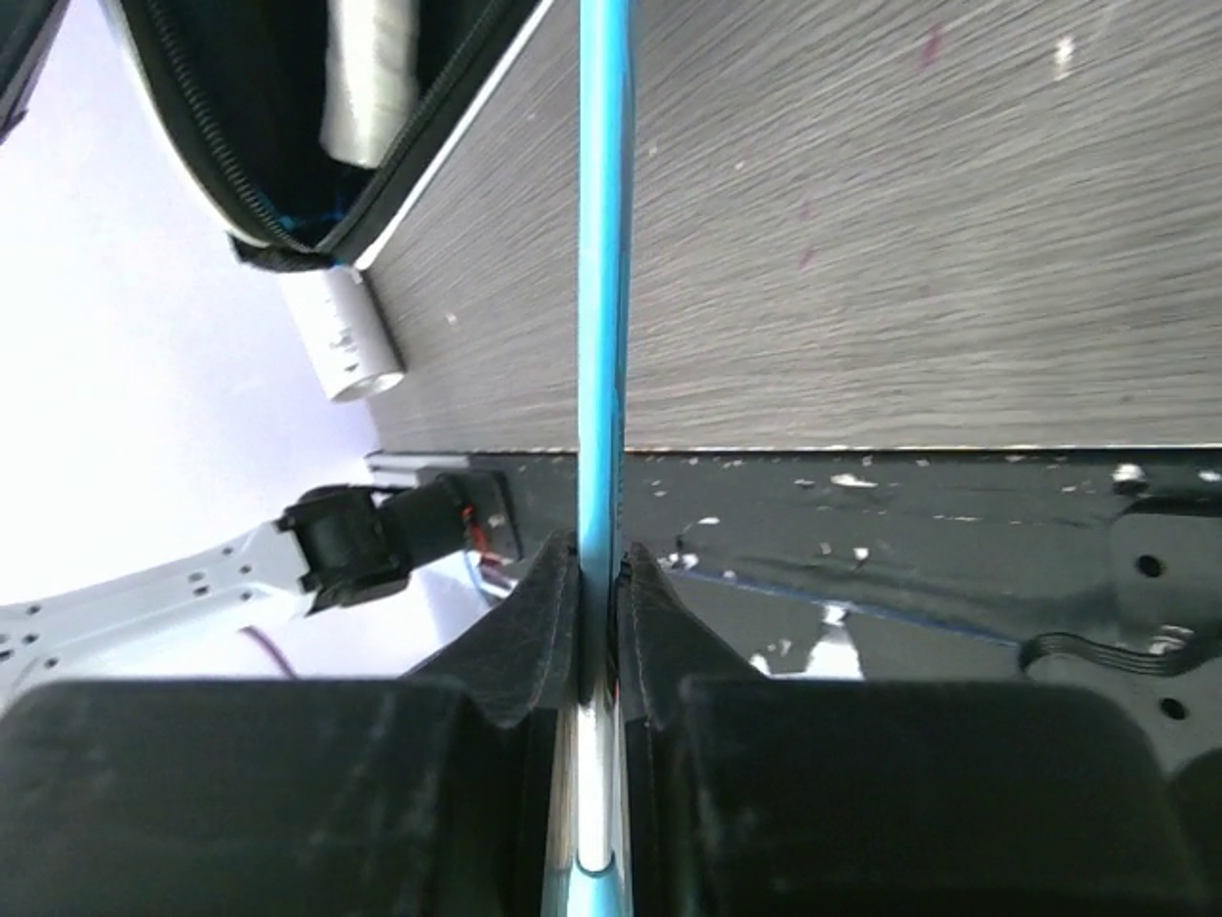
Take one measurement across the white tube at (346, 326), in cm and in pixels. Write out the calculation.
Physical size ≈ 6.6 cm
Opposite edges: (306, 344), (378, 313)
Size in the image = sqrt((378 - 306)^2 + (344 - 313)^2) = 78 px
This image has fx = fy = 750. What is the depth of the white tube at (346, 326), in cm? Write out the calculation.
Depth = focal length * physical size / size in the image = 750 * 6.6 / 78 = 63.5 cm
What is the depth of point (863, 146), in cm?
22.2
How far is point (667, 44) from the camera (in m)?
0.272
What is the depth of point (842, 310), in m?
0.249
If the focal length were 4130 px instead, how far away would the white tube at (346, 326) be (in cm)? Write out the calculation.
Depth = focal length * physical size / size in the image = 4130 * 6.6 / 78 = 349.5 cm
